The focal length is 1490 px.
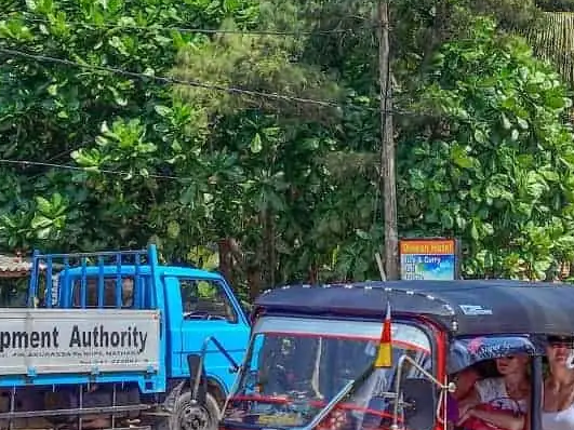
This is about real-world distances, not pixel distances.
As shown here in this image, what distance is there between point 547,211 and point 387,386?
51.4 feet

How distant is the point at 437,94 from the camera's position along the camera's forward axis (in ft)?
68.7

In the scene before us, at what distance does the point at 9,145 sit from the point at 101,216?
6.07 ft

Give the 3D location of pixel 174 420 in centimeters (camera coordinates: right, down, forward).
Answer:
(-126, 238, 1766)

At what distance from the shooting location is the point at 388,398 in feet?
21.8

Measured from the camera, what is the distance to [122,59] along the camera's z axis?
2222 cm

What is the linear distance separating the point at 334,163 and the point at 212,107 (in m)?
1.85

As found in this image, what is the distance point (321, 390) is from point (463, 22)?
623 inches

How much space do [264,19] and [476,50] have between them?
3.11 meters

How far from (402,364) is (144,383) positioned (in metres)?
11.2

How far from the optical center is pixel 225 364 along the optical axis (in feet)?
61.9

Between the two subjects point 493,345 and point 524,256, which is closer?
point 493,345

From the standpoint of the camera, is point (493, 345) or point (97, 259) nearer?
point (493, 345)

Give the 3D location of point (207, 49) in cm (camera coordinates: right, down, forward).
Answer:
(-104, -227, 2135)

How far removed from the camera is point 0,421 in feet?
53.7

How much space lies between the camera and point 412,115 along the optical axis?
21.1 metres

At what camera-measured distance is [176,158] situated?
2185 cm

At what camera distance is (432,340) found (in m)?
6.71

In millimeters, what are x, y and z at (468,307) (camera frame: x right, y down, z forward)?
(839, 429, 6944)

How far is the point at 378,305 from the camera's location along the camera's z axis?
268 inches
